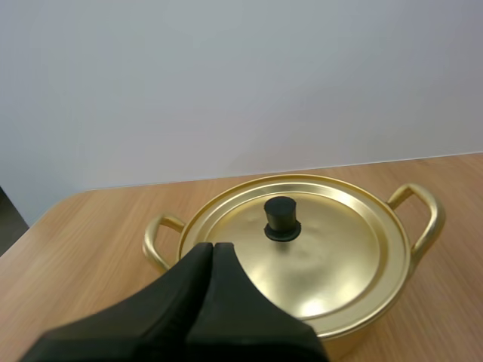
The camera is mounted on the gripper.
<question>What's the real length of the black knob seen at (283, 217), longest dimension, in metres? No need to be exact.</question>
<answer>Probably 0.03 m.</answer>
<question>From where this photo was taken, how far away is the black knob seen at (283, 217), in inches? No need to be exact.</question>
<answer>About 8 in from the camera.</answer>
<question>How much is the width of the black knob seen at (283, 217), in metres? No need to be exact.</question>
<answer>Best guess: 0.02 m.</answer>
